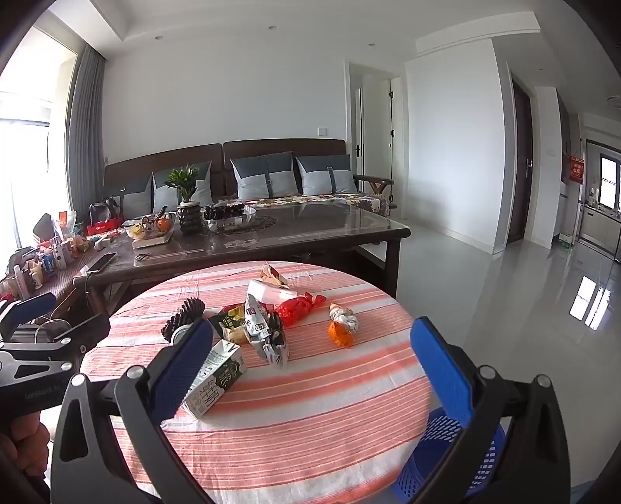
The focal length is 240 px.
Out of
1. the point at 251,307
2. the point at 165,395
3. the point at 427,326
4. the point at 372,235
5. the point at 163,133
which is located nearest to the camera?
the point at 165,395

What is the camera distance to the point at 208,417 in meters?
0.239

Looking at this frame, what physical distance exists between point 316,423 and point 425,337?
22.9cm

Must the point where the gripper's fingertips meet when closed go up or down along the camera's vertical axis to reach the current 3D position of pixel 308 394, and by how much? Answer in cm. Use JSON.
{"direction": "down", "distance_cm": 15.3}

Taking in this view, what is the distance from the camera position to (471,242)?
2.166 metres

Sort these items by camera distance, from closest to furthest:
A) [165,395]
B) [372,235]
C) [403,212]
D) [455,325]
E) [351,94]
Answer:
[165,395], [372,235], [455,325], [351,94], [403,212]

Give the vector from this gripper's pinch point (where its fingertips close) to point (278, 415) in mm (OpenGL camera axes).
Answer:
(-42, -167, -126)

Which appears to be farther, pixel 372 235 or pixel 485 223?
pixel 485 223

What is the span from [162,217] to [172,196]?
1193 millimetres

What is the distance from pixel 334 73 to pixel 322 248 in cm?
247.3

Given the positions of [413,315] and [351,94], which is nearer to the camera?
[413,315]

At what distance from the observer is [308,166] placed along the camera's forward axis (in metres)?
2.226

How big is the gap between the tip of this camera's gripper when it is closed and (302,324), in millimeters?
325

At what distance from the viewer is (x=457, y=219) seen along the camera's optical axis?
2.302m

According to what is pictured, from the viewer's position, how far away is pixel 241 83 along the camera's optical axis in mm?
1896

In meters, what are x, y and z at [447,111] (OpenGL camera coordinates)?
(1.558, 1.639, -1.999)

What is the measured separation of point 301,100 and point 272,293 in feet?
8.024

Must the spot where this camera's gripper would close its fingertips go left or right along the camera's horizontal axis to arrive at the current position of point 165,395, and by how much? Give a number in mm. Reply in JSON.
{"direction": "left", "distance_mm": 53}

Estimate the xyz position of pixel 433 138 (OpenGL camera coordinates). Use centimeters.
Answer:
(148.4, 141.6, -233.2)

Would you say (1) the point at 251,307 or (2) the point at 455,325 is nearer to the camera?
(1) the point at 251,307

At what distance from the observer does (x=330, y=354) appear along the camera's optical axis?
0.364m

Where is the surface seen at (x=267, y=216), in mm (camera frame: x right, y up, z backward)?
(-206, 193, -1136)

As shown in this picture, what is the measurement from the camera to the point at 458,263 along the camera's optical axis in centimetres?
177.9

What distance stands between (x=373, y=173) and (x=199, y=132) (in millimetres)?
2546

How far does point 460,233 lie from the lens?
230.5 cm

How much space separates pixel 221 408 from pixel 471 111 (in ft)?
9.462

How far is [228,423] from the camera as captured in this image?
235 millimetres
